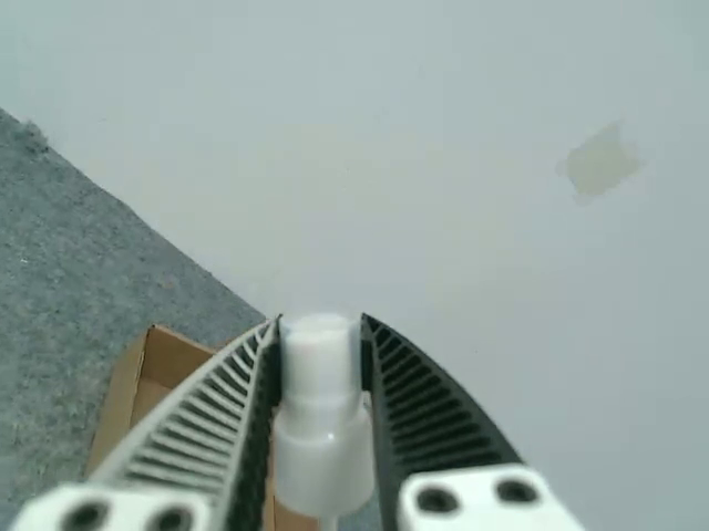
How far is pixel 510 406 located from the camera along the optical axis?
0.660 meters

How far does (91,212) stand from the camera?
18.89 inches

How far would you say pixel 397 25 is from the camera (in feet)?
1.491

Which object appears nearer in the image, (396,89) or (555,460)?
(396,89)

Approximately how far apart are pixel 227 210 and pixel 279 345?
0.450 meters

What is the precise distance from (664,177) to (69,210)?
0.571m

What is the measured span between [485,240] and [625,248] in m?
0.145

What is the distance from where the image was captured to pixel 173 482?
3.14 inches

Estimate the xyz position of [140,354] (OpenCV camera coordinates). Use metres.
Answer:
(-0.157, 0.062, 0.369)

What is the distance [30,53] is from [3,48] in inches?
0.99

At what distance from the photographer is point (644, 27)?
1.421ft

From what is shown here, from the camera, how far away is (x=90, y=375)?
372 mm

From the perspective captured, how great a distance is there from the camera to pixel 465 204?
0.534 meters

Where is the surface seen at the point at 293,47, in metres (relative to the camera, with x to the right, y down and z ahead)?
(-0.056, -0.208, 0.467)

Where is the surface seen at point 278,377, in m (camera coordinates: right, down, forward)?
(-0.019, 0.027, 0.127)

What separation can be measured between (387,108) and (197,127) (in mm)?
191

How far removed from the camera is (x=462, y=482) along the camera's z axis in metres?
0.076

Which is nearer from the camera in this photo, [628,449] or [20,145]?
[20,145]

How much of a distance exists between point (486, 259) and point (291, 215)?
0.225m

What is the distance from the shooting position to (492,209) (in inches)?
20.95
